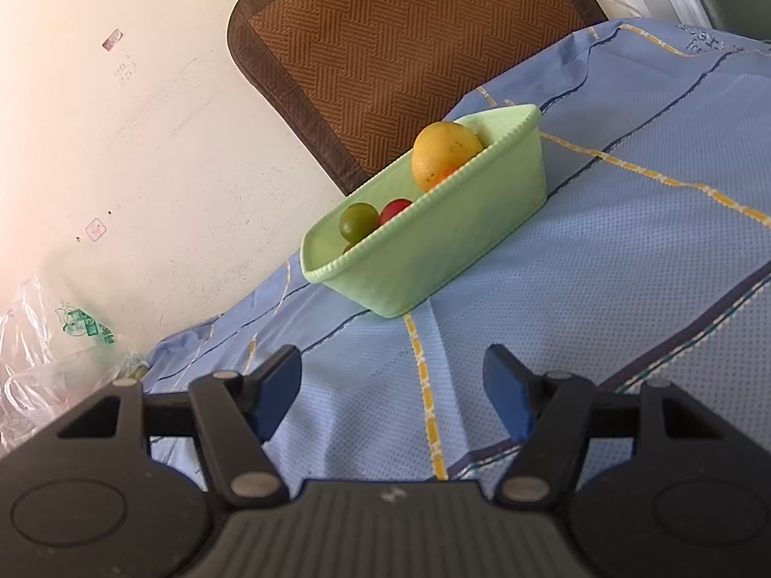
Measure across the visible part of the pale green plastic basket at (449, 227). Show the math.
Physical span ≈ 14.5 cm
Opposite edges: (332, 288), (538, 134)
Span in the image = √((538 - 332)² + (288 - 134)²) = 257 px
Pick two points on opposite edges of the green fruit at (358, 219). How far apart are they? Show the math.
Physical span ≈ 2.8 cm
Opposite edges: (340, 233), (375, 208)
Span in the image = √((375 - 340)² + (233 - 208)²) = 43 px
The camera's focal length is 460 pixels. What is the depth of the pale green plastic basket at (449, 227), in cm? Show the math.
Distance from the camera = focal length × physical span / span in the image = 460 × 14.5 / 257 = 26.0 cm
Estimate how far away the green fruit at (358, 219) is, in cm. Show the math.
Distance from the camera = focal length × physical span / span in the image = 460 × 2.8 / 43 = 30.0 cm
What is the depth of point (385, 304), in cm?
25.9
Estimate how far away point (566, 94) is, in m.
0.398
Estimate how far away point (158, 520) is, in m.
0.047
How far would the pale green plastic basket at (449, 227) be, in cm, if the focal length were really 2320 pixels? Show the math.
Distance from the camera = focal length × physical span / span in the image = 2320 × 14.5 / 257 = 130.9 cm
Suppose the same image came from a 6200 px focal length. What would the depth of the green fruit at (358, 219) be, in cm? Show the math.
Distance from the camera = focal length × physical span / span in the image = 6200 × 2.8 / 43 = 403.7 cm
